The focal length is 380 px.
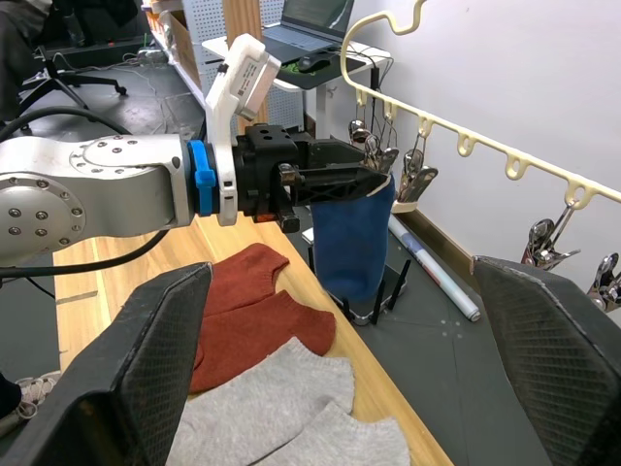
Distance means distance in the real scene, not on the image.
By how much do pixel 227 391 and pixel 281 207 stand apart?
0.746 ft

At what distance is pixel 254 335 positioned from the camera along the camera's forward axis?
0.44 metres

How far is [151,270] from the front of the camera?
496 millimetres

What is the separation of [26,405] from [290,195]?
1.04 meters

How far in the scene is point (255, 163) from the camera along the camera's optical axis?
25.4cm

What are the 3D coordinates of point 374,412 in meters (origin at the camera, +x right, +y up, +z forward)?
(0.062, -0.180, 0.379)

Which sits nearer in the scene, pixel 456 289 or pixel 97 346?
pixel 97 346

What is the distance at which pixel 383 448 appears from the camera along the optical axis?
347 millimetres

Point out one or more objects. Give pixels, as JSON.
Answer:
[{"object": "blue sock", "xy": [351, 234]}]

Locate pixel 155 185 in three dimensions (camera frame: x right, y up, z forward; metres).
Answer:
(-0.093, 0.027, 0.227)

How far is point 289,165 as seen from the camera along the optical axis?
10.30 inches

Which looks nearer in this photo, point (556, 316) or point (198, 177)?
point (556, 316)

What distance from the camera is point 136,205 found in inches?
8.82

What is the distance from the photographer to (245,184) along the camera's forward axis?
25.7 cm

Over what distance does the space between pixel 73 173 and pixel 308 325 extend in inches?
12.31

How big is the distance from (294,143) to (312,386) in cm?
25.7

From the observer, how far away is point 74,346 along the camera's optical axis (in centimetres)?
41.0
